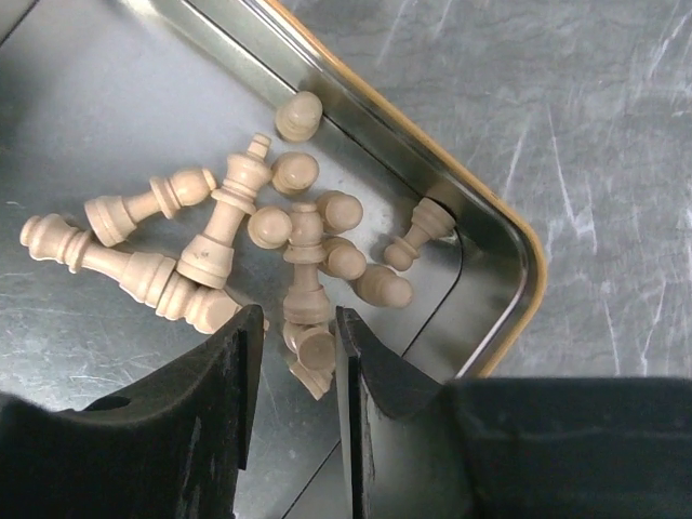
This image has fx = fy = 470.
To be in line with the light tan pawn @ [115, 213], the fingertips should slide 6 centimetres to the left.
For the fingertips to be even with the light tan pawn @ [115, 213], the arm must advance 3 centimetres.
